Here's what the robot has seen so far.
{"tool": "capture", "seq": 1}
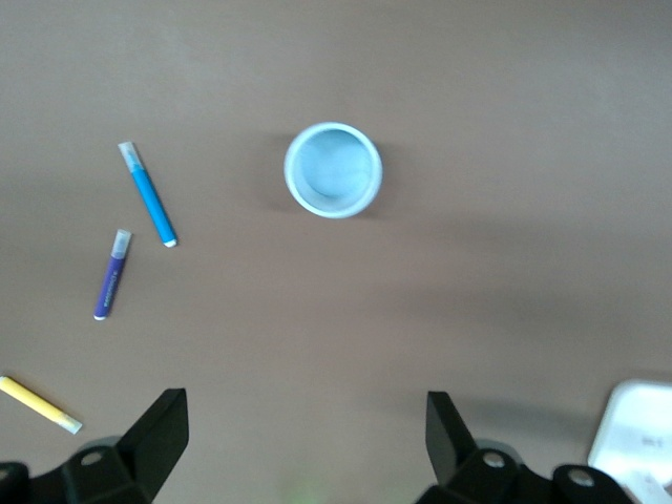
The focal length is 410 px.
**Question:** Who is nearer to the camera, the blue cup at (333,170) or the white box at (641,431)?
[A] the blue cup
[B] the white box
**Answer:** [A] the blue cup

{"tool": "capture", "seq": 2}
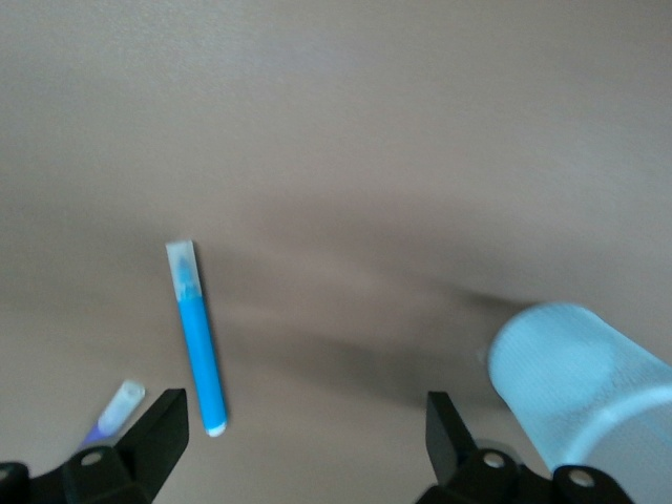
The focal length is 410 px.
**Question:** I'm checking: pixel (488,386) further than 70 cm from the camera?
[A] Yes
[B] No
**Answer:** [B] No

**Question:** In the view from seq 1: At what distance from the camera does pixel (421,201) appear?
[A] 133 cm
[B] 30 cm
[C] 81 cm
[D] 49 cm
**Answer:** [D] 49 cm

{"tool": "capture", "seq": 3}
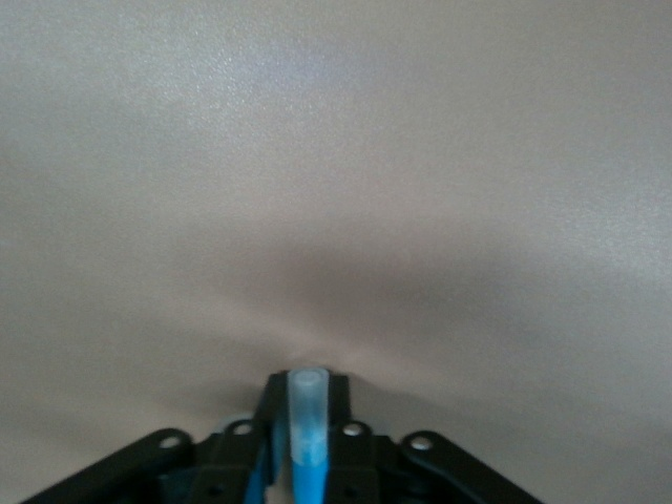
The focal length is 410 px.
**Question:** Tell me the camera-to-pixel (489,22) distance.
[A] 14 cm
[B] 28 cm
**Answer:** [A] 14 cm

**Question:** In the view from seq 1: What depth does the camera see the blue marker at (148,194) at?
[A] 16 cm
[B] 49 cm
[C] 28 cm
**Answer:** [B] 49 cm

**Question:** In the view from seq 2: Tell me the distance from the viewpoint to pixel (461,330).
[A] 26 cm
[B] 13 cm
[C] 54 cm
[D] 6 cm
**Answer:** [A] 26 cm

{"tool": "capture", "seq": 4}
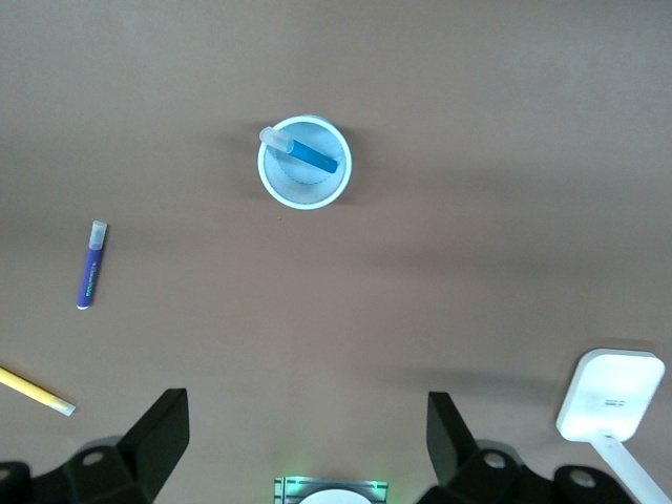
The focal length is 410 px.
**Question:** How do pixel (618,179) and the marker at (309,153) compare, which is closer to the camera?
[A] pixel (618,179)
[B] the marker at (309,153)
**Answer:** [B] the marker at (309,153)

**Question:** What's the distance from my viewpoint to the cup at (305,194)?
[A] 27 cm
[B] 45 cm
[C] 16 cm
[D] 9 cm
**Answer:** [B] 45 cm

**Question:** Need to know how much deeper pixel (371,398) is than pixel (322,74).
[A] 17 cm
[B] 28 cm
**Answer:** [A] 17 cm

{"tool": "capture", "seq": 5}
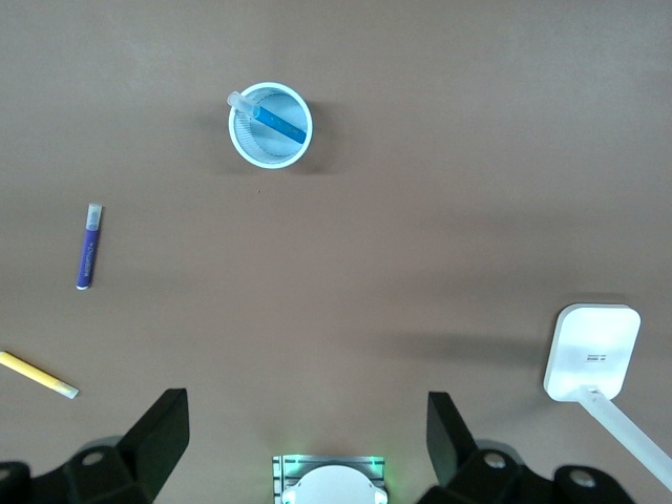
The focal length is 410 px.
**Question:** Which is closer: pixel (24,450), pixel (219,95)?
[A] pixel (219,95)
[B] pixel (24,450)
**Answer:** [A] pixel (219,95)

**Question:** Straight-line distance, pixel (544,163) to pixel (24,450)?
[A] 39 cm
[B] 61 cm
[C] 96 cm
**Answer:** [C] 96 cm

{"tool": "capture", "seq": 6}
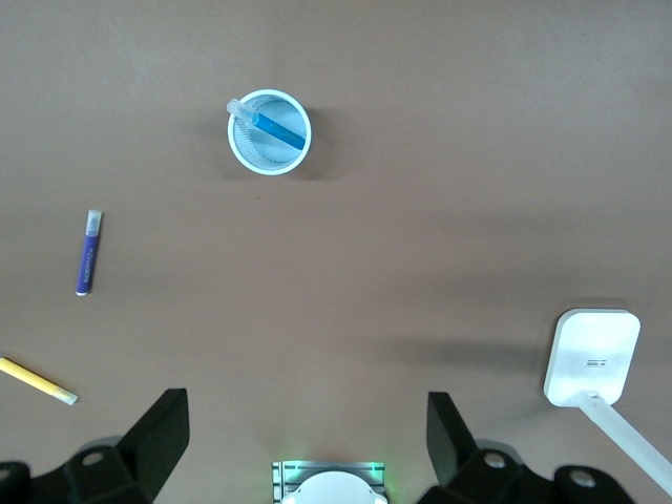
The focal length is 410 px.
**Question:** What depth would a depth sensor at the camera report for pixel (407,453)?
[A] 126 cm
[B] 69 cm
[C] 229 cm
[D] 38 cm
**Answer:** [B] 69 cm

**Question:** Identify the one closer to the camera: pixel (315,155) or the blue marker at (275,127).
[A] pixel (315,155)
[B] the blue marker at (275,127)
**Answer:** [B] the blue marker at (275,127)

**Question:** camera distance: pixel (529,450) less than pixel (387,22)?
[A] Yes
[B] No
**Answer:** [B] No

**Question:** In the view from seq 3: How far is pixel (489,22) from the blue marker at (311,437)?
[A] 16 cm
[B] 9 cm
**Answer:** [A] 16 cm

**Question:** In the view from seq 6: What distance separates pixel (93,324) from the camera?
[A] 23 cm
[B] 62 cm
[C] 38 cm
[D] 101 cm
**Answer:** [B] 62 cm

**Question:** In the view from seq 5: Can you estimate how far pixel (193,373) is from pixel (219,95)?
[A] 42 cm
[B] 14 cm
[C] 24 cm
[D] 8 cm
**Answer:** [A] 42 cm

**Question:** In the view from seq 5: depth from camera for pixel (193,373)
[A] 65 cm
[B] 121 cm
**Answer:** [A] 65 cm

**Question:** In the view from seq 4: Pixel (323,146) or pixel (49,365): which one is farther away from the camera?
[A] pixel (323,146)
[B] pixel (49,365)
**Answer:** [B] pixel (49,365)

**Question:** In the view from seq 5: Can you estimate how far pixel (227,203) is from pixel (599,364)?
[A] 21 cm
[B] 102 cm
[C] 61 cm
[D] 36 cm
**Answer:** [C] 61 cm

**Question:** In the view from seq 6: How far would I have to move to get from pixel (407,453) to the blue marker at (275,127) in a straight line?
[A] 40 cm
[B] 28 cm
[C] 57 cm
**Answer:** [C] 57 cm

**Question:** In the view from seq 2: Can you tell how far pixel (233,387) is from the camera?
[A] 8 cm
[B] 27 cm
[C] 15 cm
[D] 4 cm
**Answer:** [B] 27 cm

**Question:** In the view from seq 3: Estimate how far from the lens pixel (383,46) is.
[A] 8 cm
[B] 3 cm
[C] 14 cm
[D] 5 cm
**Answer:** [C] 14 cm

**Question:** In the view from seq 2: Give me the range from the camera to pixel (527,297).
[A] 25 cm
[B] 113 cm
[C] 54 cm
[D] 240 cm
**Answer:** [A] 25 cm

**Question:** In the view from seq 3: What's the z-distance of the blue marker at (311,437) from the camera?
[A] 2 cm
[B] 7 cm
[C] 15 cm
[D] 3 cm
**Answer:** [C] 15 cm

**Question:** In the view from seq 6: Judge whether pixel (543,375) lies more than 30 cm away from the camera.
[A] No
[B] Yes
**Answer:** [B] Yes

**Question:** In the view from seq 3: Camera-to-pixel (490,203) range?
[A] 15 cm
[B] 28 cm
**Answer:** [A] 15 cm

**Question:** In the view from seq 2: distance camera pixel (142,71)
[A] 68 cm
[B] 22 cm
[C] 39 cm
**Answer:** [B] 22 cm

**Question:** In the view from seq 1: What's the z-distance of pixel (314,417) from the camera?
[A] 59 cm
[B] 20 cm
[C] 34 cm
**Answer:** [A] 59 cm

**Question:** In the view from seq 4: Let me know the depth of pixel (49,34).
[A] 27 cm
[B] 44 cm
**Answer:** [B] 44 cm

